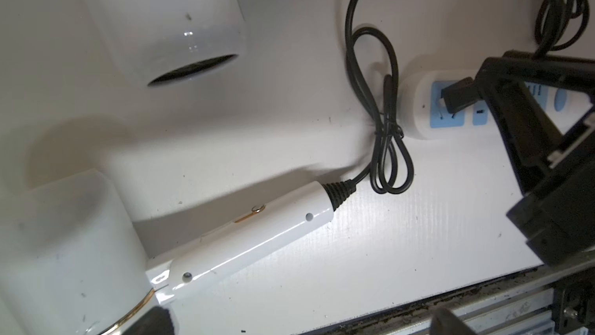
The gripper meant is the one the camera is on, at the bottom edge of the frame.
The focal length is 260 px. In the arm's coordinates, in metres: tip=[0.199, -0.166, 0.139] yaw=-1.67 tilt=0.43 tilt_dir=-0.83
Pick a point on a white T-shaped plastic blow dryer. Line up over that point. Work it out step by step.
White T-shaped plastic blow dryer: at (243, 239)
Spot straight below the gripper: (260, 227)
Gap right in the image ≈ -0.011 m
Gap up in the image ≈ -0.006 m
Image right, in the arm's axes = (cos(yaw), sin(yaw)) = (cos(-1.67), sin(-1.67)) = (-0.099, -0.995)
Image up, in the arm's axes = (-sin(yaw), cos(yaw)) = (0.995, -0.099)
Move = gap right × image right + gap up × image up = -0.011 × (-0.099, -0.995) + (-0.006) × (0.995, -0.099) = (-0.005, 0.012) m
Target = tip + move = (0.199, -0.166) + (-0.005, 0.012) = (0.194, -0.154) m
Length of the move = √((-0.005)² + 0.012²) = 0.013 m
Lined up before moving (within 0.02 m)? 0.013 < 0.02, so yes
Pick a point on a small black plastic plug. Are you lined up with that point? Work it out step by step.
Small black plastic plug: at (457, 96)
Spot straight below the gripper: (260, 227)
Gap right in the image ≈ 0.150 m
Gap up in the image ≈ 0.087 m
Image right, in the arm's axes = (cos(yaw), sin(yaw)) = (cos(-1.67), sin(-1.67)) = (-0.099, -0.995)
Image up, in the arm's axes = (-sin(yaw), cos(yaw)) = (0.995, -0.099)
Move = gap right × image right + gap up × image up = 0.150 × (-0.099, -0.995) + 0.087 × (0.995, -0.099) = (0.072, -0.158) m
Target = tip + move = (0.199, -0.166) + (0.072, -0.158) = (0.271, -0.324) m
Length of the move = √(0.072² + (-0.158)²) = 0.174 m
Lined up (within 0.02 m)? 0.174 ≥ 0.02, so no
